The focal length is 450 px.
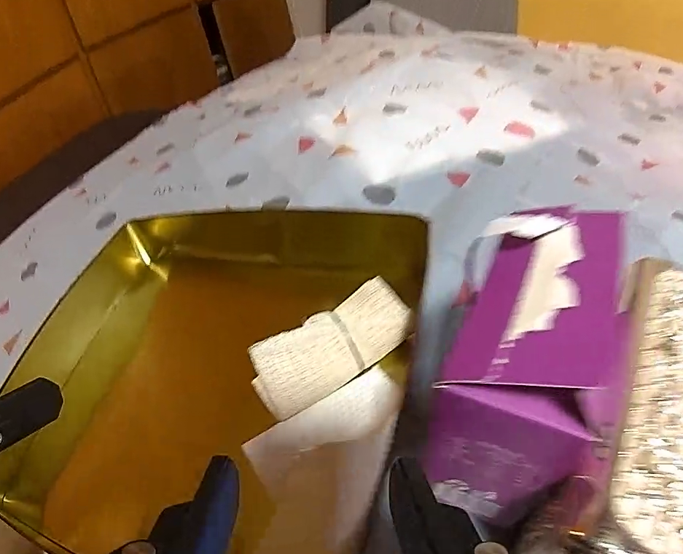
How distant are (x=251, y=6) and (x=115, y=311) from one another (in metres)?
1.29

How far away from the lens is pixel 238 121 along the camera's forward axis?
60.2 centimetres

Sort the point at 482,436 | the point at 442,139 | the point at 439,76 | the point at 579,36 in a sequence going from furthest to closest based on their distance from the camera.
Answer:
the point at 579,36, the point at 439,76, the point at 442,139, the point at 482,436

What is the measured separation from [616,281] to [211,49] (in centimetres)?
139.0

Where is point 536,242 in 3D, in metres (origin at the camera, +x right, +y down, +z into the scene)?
(0.078, -0.016, 0.169)

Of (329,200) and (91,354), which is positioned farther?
(329,200)

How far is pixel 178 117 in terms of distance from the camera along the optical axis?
74.1 centimetres

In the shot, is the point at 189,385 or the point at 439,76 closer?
the point at 189,385

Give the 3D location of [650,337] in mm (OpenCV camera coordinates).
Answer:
(136, 20, 161)

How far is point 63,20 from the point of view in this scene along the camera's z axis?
79.7cm

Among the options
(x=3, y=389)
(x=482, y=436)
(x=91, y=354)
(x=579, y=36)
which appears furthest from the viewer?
(x=579, y=36)

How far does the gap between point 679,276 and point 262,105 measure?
594 millimetres

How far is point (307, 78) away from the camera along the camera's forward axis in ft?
2.41

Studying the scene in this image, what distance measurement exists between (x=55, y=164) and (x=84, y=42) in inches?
15.21

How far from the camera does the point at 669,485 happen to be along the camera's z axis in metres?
0.11

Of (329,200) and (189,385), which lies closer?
(189,385)

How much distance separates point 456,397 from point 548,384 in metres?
0.03

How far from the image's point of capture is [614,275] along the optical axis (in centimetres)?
13.9

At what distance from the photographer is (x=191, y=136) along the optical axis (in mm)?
644

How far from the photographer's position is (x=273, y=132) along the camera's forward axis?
1.811 feet

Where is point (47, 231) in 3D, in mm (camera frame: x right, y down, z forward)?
(-409, -80, 532)

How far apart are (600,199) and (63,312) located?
1.672ft

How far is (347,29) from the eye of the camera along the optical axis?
1016 millimetres
